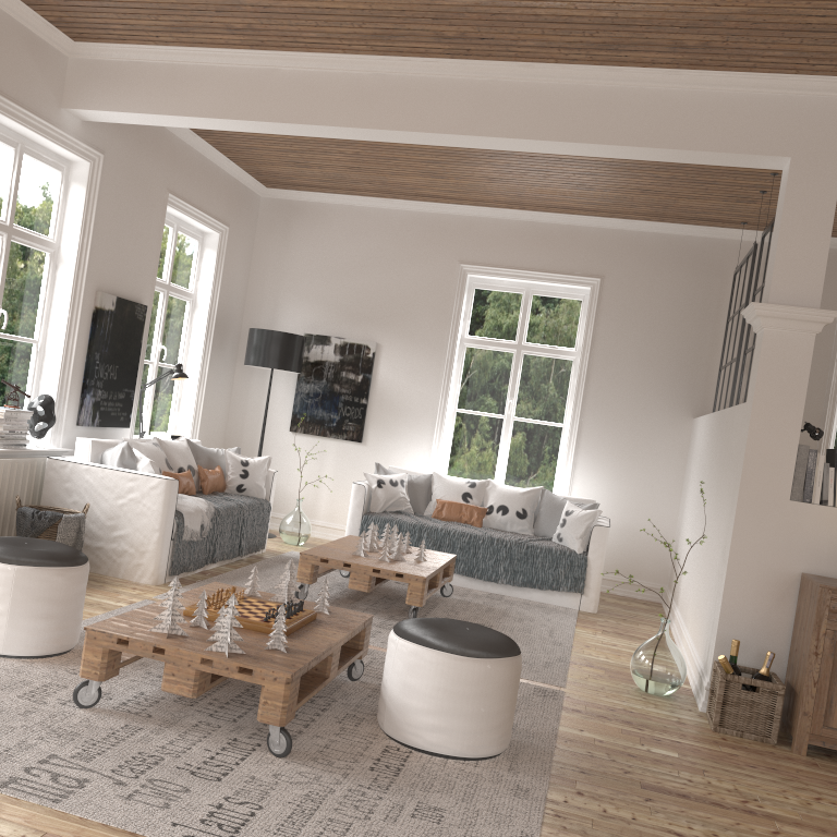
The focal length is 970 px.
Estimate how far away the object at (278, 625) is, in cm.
350.9
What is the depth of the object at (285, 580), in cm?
431.6
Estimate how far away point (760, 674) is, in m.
4.471
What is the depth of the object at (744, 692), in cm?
441.8
